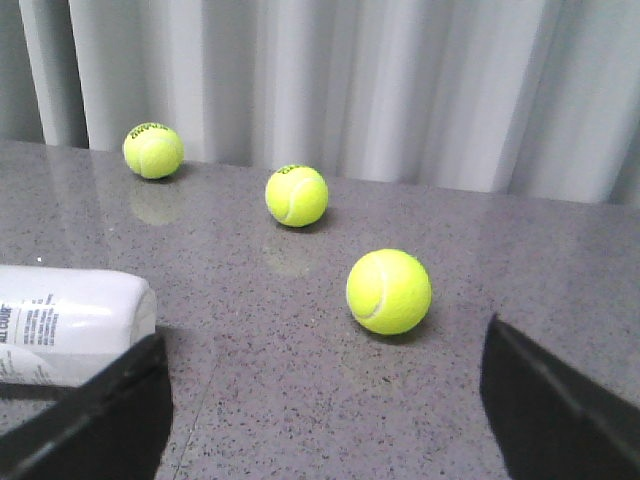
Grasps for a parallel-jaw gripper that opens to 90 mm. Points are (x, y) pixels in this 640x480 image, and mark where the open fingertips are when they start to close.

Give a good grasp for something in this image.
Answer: [[341, 277], [436, 311]]

